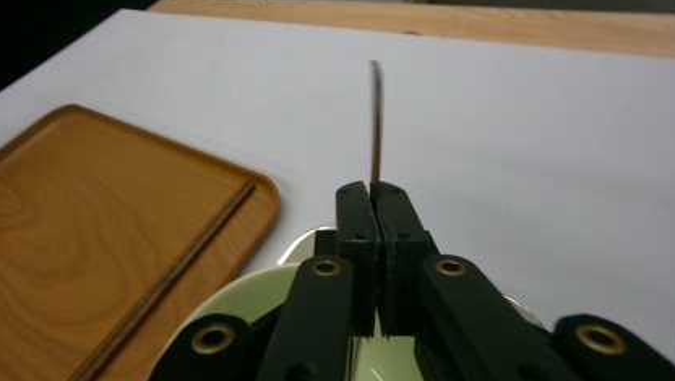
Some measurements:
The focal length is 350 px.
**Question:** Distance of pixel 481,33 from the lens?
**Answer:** The depth at pixel 481,33 is 14.1 in.

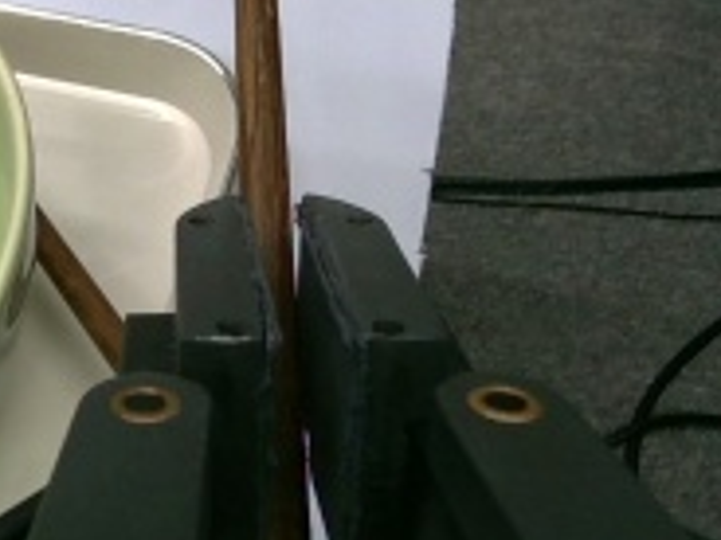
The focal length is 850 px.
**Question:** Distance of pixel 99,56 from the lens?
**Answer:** The depth at pixel 99,56 is 8.1 in.

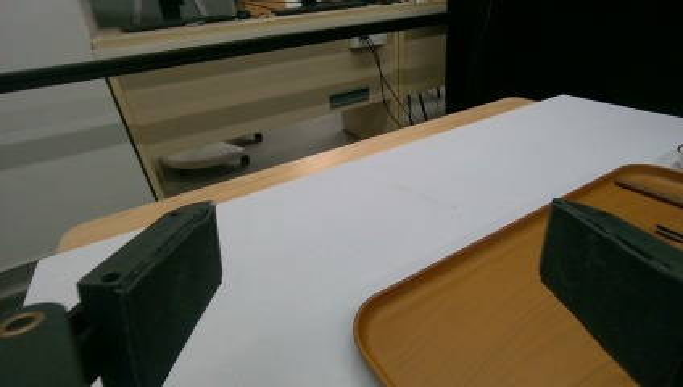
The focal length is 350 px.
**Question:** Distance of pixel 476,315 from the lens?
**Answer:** The depth at pixel 476,315 is 9.1 in.

